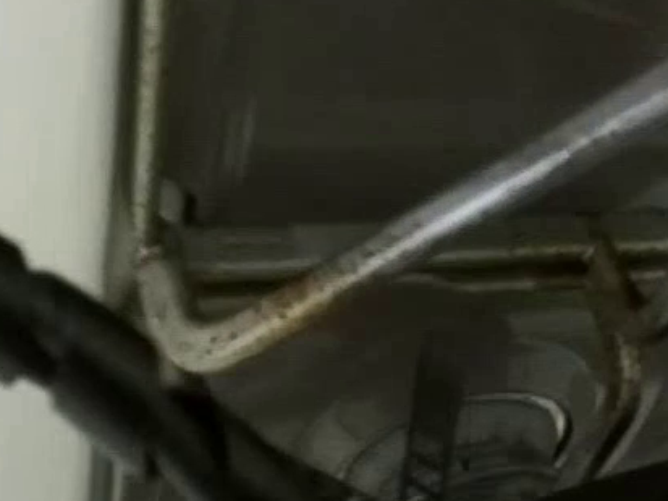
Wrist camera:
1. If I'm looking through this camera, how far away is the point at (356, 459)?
32.3 centimeters
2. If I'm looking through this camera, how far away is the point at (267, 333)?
20.8 centimeters
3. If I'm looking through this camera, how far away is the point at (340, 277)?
20.3 centimeters
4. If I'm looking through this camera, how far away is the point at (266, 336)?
20.9 centimeters
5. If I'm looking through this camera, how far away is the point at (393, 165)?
23.7 centimeters
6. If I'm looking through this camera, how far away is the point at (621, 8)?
21.7 centimeters
